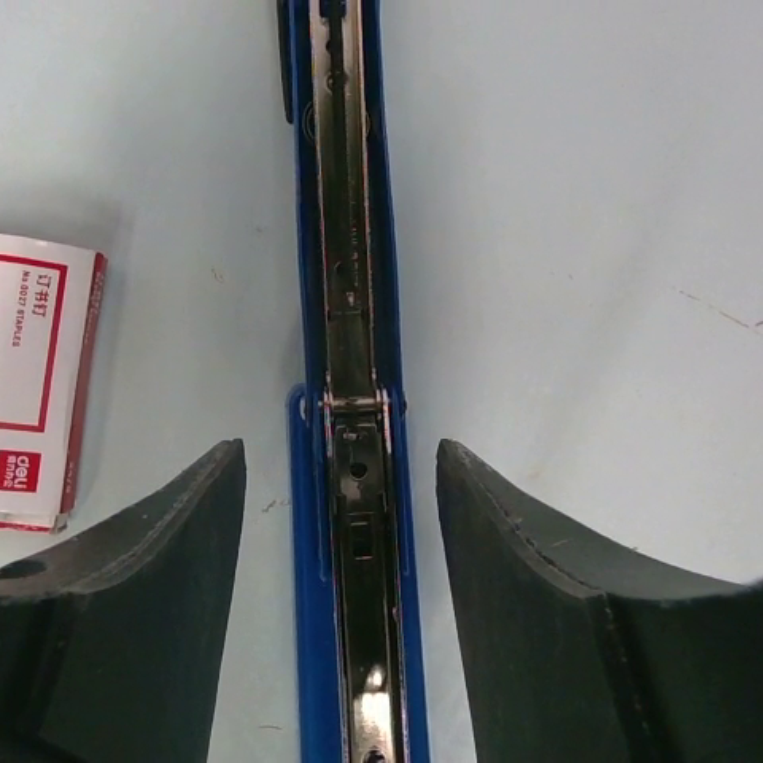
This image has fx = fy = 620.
With the gripper as reference, the box near <16, 302> sits to the left.
The forward distance from the fingertips along the gripper's pointing direction to the box near <16, 302> is 3.2 cm.
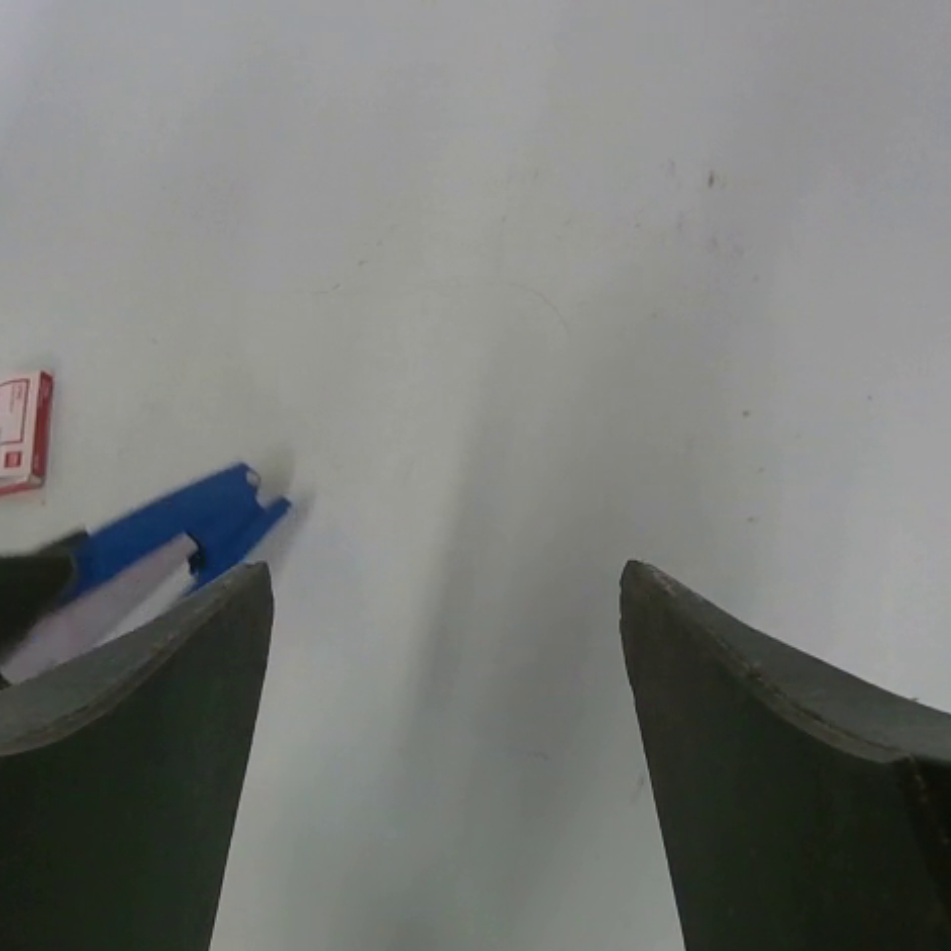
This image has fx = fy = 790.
With the gripper as reference, the small red-and-white staple box near <17, 450> sits to the left.
The forward distance from the fingertips along the gripper's pointing direction to the small red-and-white staple box near <17, 450> is 22.9 cm.
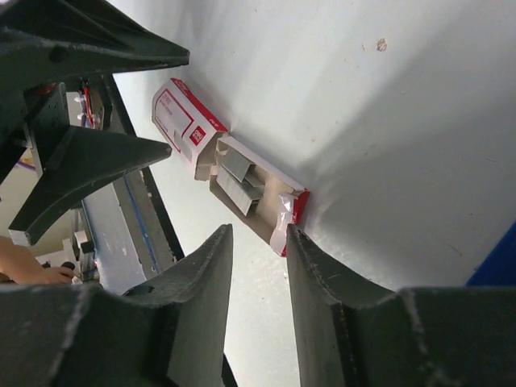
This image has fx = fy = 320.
With the gripper as reference, the box near <183, 120> sits to the left.
The forward distance from the fingertips along the gripper's pointing direction to the box near <183, 120> is 9.2 cm.
